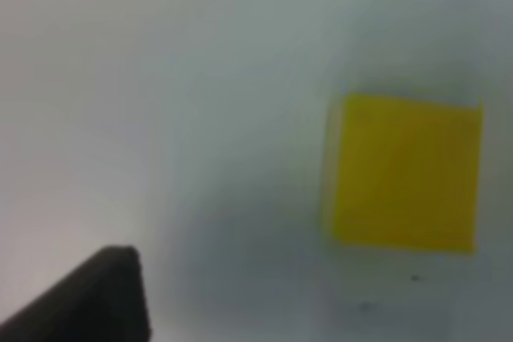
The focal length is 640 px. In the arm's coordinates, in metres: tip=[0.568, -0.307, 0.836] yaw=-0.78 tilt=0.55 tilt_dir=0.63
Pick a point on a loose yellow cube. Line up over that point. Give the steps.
Loose yellow cube: at (404, 171)
Where the gripper would land: (328, 247)
Error right in the image: about 0.016 m
Error up in the image: about 0.022 m
Image right, in the arm's axes = (cos(yaw), sin(yaw)) = (cos(-0.78), sin(-0.78)) = (0.711, -0.703)
Image up, in the arm's axes = (-sin(yaw), cos(yaw)) = (0.703, 0.711)
Move = error right * image right + error up * image up = 0.016 * (0.711, -0.703) + 0.022 * (0.703, 0.711) = (0.027, 0.004) m
Goal = tip + move = (0.568, -0.307) + (0.027, 0.004) = (0.595, -0.303) m
Length of the move = sqrt(0.027^2 + 0.004^2) = 0.027 m
Lined up before moving (within 0.02 m)? 0.027 >= 0.02, so no
